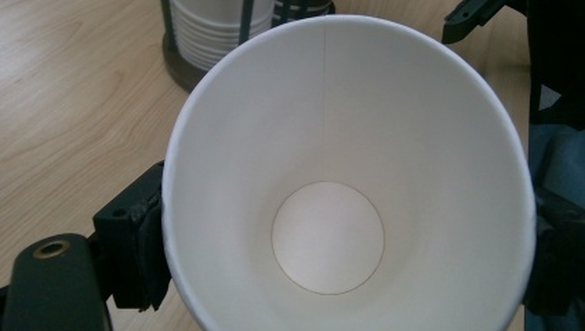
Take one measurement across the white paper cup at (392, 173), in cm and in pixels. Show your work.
Real size ~ 8.6 cm
Opposite edges: (164, 173), (527, 173)
Size in the image = 527 - 164 = 363 px
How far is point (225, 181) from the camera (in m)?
0.097
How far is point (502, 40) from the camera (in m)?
0.390
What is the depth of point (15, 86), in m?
0.212
